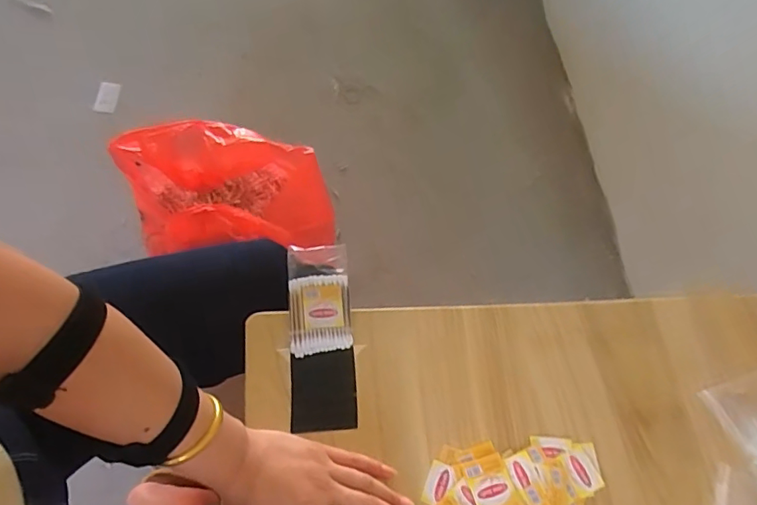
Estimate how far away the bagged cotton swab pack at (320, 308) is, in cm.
53.0
